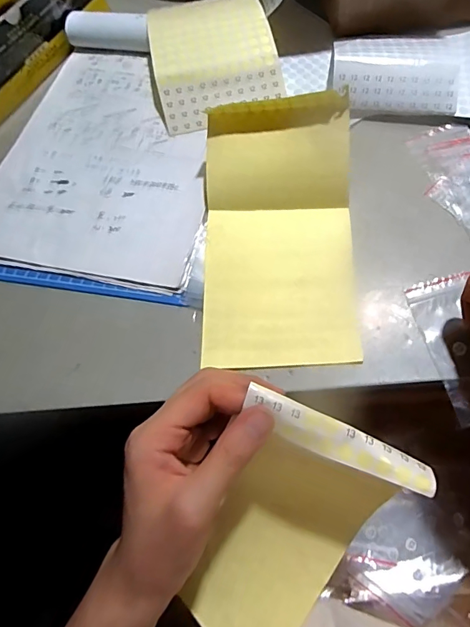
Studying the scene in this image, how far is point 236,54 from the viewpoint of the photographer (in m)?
0.40

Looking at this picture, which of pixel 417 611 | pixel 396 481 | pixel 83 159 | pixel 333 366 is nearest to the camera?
pixel 396 481

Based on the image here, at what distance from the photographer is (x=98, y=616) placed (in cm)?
28.7

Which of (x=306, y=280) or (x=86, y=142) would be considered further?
(x=86, y=142)

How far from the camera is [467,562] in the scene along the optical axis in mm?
400

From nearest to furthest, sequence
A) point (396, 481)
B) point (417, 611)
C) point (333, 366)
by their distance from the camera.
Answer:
point (396, 481)
point (333, 366)
point (417, 611)

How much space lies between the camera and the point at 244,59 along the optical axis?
0.40m

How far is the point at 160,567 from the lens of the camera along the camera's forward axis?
0.843ft

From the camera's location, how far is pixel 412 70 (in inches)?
14.40

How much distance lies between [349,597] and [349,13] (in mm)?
579

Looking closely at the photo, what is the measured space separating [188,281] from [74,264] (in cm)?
10.2

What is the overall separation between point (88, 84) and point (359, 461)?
449mm

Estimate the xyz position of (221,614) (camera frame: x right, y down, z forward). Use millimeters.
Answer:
(-4, 216, 356)

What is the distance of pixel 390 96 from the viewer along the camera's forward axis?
0.38 m

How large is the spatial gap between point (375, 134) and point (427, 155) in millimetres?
55

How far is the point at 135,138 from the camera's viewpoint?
42.4 cm

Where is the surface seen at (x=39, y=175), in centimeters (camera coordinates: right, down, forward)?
(-17.9, -13.6, 42.2)

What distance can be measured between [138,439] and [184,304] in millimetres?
120

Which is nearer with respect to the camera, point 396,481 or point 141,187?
point 396,481

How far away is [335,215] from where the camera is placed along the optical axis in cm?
35.7

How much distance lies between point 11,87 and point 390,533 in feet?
1.89

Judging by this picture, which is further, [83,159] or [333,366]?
[83,159]

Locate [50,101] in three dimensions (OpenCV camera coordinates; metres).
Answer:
(-0.189, -0.227, 0.456)
